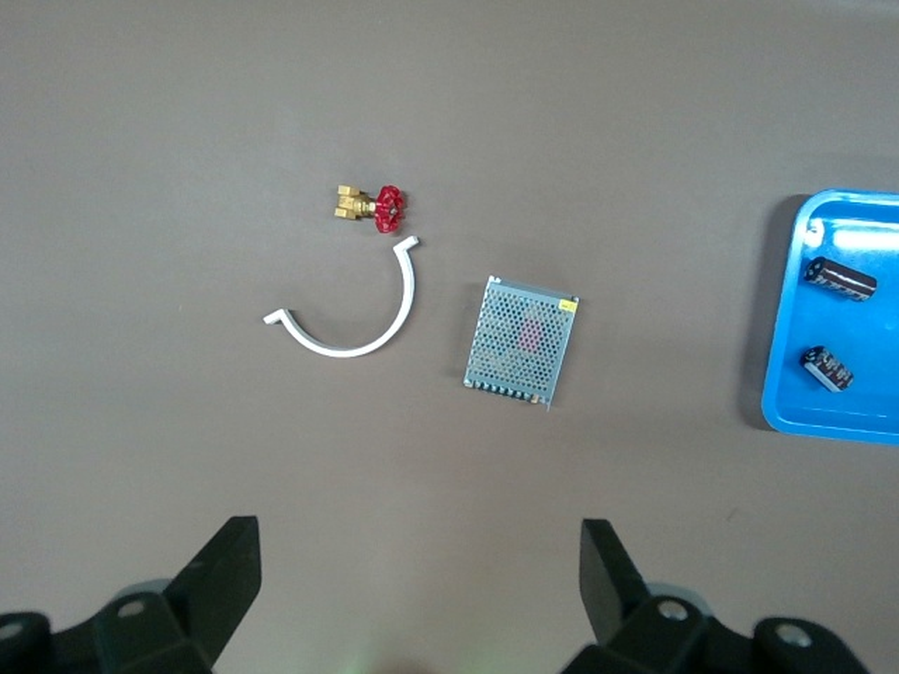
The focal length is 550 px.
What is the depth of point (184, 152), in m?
0.624
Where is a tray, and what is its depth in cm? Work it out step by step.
Position in the image: (850, 228)
Endpoints: (830, 190), (830, 437)
Size in the image = 437 - 190 = 247 px
Physical size ≈ 26.6 cm
Distance from the camera = focal length × physical size / size in the image = 550 × 26.6 / 247 = 59.2 cm
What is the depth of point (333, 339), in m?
0.645
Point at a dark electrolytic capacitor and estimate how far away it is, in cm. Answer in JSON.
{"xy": [825, 273], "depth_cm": 56.0}
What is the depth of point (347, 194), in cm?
59.9
